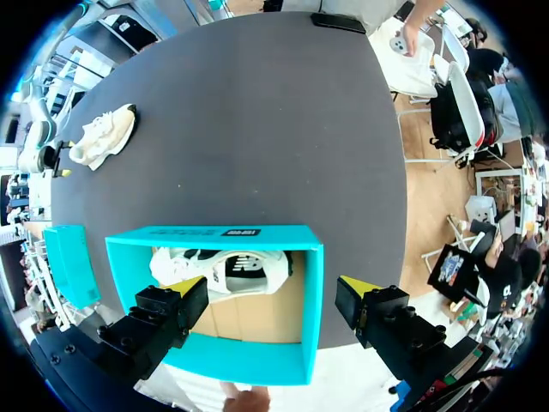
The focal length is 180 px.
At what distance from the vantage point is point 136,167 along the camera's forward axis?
35.8cm

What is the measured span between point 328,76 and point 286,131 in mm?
177

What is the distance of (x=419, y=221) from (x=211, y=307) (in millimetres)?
1422

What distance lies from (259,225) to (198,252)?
12.5 centimetres

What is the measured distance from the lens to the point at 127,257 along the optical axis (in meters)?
0.28

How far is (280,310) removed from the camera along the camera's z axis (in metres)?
0.35

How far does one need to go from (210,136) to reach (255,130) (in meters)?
0.10

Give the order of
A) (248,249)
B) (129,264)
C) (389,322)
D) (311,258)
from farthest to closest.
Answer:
(129,264) > (311,258) > (248,249) > (389,322)

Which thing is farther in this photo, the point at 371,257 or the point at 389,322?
the point at 371,257

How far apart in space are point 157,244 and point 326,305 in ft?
1.15

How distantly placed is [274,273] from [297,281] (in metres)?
0.13

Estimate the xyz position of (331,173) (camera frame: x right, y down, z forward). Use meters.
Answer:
(0.112, -0.070, 0.330)

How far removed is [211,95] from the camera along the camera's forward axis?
334 millimetres

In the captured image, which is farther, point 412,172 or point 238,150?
point 412,172

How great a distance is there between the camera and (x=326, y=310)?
13.72 inches

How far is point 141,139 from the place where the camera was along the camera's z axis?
0.35m

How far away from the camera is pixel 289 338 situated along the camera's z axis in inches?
13.88

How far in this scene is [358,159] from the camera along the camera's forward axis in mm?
324

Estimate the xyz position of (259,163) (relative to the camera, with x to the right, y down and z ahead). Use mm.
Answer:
(-26, -89, 338)

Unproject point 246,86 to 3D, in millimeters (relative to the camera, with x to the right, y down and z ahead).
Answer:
(-57, -271, 327)

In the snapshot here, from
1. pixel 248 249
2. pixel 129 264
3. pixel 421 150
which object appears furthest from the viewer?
pixel 421 150

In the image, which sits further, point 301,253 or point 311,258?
point 301,253

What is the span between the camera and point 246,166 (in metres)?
0.34
